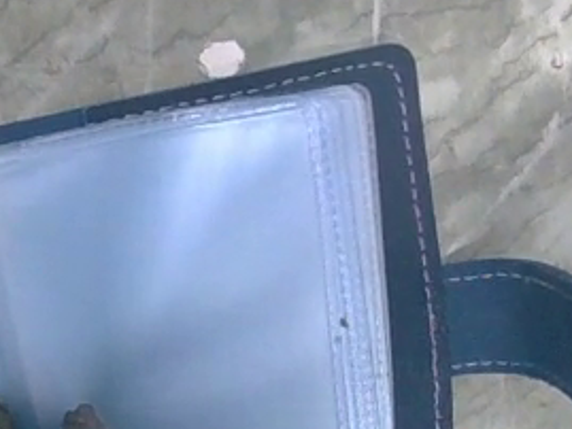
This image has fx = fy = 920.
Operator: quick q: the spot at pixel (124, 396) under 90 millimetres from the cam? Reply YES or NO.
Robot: NO
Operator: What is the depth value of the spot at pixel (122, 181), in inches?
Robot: That's 5.3 inches.
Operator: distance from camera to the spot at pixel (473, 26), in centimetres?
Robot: About 17.4 centimetres.
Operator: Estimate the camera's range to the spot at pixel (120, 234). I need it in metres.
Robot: Looks like 0.136 metres.
